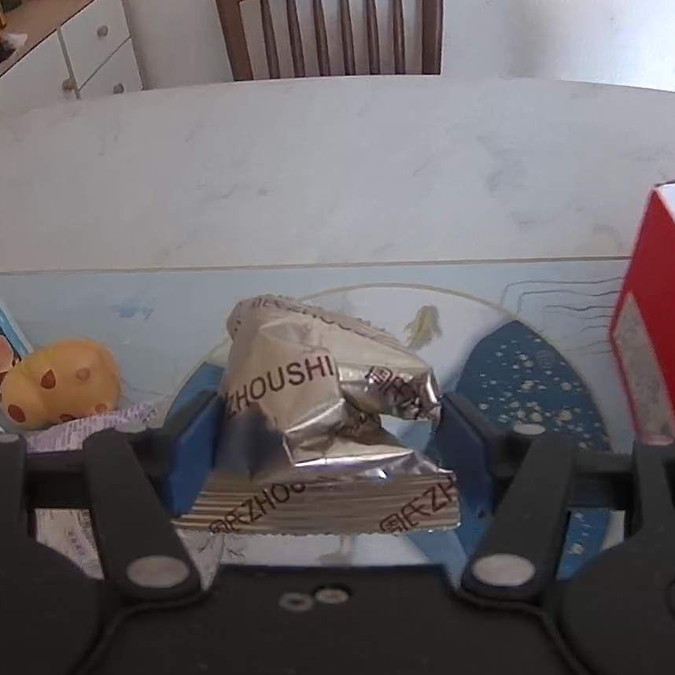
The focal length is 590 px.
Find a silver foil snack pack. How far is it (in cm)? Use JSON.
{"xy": [308, 458], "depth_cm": 12.4}
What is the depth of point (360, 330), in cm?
14.7
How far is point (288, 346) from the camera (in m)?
0.14
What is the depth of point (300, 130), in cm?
53.7
